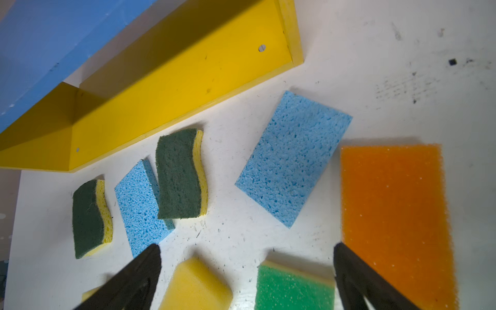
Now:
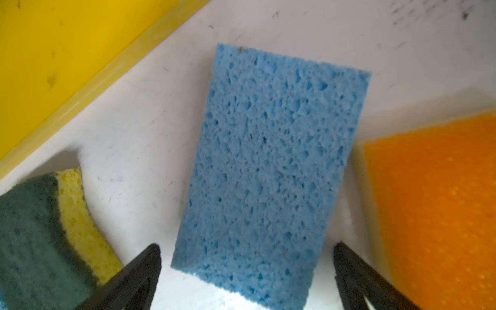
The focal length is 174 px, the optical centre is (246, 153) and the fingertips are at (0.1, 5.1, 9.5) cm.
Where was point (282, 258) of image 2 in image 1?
[289, 193]
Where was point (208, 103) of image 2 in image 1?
[274, 114]
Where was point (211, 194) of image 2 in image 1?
[263, 155]
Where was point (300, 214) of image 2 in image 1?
[303, 174]
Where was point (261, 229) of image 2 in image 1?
[282, 177]
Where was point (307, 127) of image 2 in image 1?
[316, 134]
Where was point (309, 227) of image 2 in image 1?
[306, 181]
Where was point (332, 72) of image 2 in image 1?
[334, 112]
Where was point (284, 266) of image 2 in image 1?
[288, 198]
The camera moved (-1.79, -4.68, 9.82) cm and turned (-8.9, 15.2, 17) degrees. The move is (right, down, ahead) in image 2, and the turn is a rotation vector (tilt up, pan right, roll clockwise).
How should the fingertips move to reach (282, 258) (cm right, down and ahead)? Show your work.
In image 1: (289, 193)
Lens distortion: small
Corrected for the turn = (289, 193) rotated by (8.9, -15.2, -17) degrees = (248, 158)
Parallax in y = 158 - 258 = -100 px
Pixels from centre = 158 - 153 = 5 px
Depth = (focal length · move down - pixels from centre · move ahead) / parallax = (174 · (-4.68) - 5 · 9.82) / (-100) = (-814.32 - 49.1) / (-100) = -863.42 / (-100) = 8.6 cm
Right of the camera ≈ 1.8 cm
Down from the camera ≈ 4.9 cm
Offset = (right, down, depth) - fingertips = (1.8, 4.9, 8.6) - (0.1, 5.1, 9.5) = (1.7, -0.2, -0.9) cm
If I closed now, would that point be between the fingertips? yes
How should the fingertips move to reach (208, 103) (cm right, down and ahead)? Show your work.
In image 1: (274, 114)
Lens distortion: small, but non-square pixels can throw off triangulation
Depth ≈ 9.2 cm
Right of the camera ≈ -2.0 cm
Down from the camera ≈ -2.5 cm
Offset = (right, down, depth) - fingertips = (-2.0, -2.5, 9.2) - (0.1, 5.1, 9.5) = (-2.1, -7.6, -0.3) cm
If I closed now, would that point be between the fingertips? no
